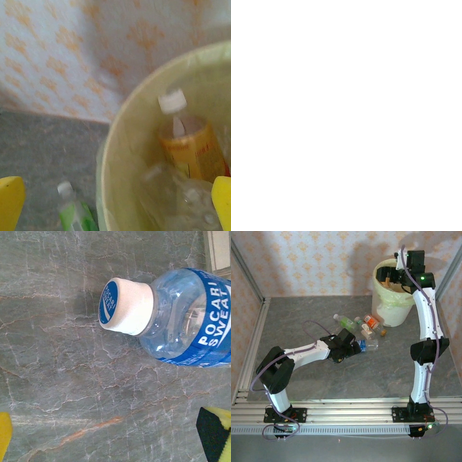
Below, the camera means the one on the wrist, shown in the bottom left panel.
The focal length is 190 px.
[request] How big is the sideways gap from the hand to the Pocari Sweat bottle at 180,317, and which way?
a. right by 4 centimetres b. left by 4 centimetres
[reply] a
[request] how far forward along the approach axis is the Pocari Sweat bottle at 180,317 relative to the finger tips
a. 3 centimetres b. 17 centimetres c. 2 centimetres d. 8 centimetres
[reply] a
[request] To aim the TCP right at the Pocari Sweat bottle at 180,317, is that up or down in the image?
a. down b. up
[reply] b
